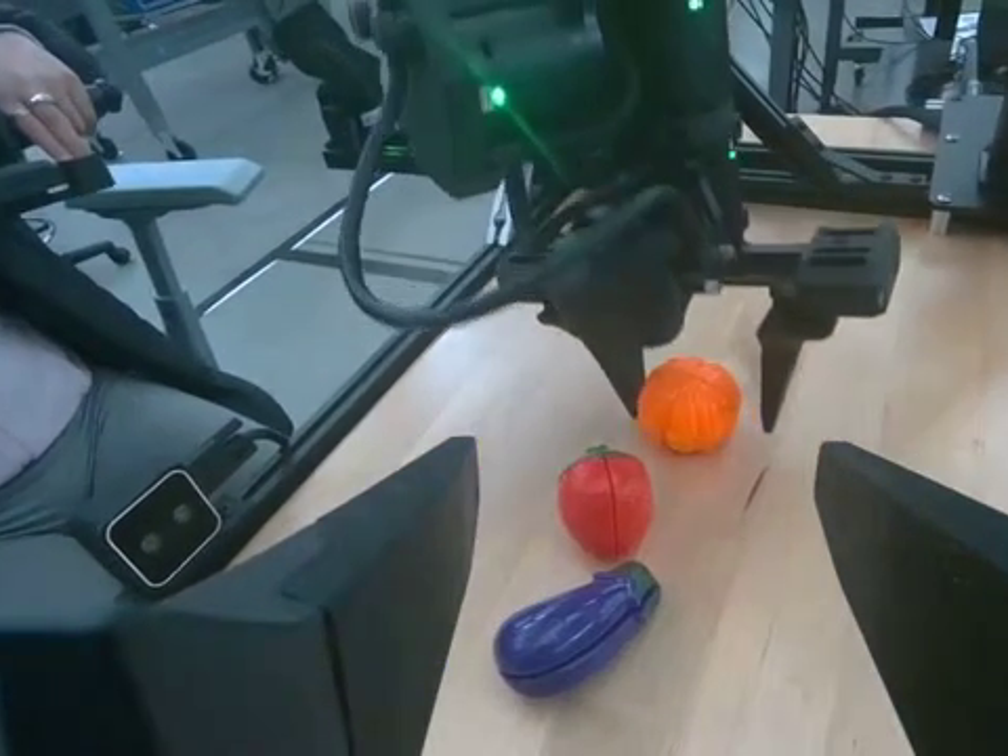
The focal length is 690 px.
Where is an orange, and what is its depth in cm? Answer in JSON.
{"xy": [689, 404], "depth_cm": 34.1}
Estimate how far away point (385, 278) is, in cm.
224.3
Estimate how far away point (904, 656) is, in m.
0.09
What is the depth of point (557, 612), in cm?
26.2
